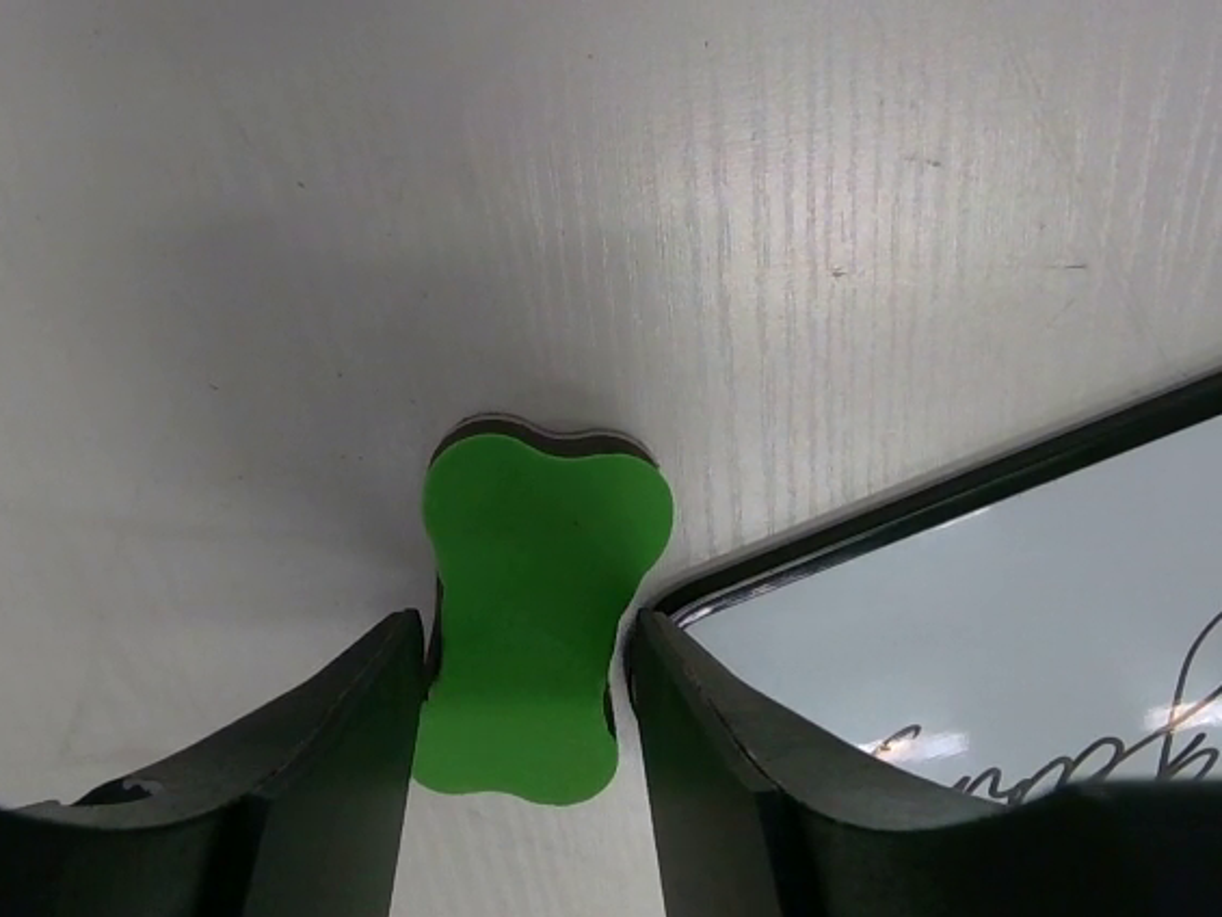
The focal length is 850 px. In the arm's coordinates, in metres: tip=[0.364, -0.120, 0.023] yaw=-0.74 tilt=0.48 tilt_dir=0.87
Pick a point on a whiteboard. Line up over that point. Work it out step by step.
Whiteboard: pixel (1017, 649)
Spot straight below the gripper: (525, 630)
Offset right in the picture: about 0.096 m
Offset up in the picture: about -0.011 m
Picture right, in the arm's axes = (cos(yaw), sin(yaw)) = (cos(-0.74), sin(-0.74)) = (0.738, -0.674)
Picture up, in the arm's axes = (-sin(yaw), cos(yaw)) = (0.674, 0.738)
Move = offset right * picture right + offset up * picture up = 0.096 * (0.738, -0.674) + (-0.011) * (0.674, 0.738) = (0.063, -0.073) m
Goal = tip + move = (0.364, -0.120) + (0.063, -0.073) = (0.427, -0.193) m
Distance to move = sqrt(0.063^2 + (-0.073)^2) = 0.096 m
Lined up to begin with (within 0.02 m)? 0.096 >= 0.02, so no
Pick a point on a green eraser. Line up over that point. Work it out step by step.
Green eraser: pixel (546, 524)
Spot straight below the gripper: (525, 630)
Offset right in the picture: about 0.005 m
Offset up in the picture: about 0.022 m
Picture right, in the arm's axes = (cos(yaw), sin(yaw)) = (cos(-0.74), sin(-0.74)) = (0.738, -0.674)
Picture up, in the arm's axes = (-sin(yaw), cos(yaw)) = (0.674, 0.738)
Move = offset right * picture right + offset up * picture up = 0.005 * (0.738, -0.674) + 0.022 * (0.674, 0.738) = (0.019, 0.013) m
Goal = tip + move = (0.364, -0.120) + (0.019, 0.013) = (0.383, -0.107) m
Distance to move = sqrt(0.019^2 + 0.013^2) = 0.023 m
Lined up to begin with (within 0.02 m)? 0.023 >= 0.02, so no
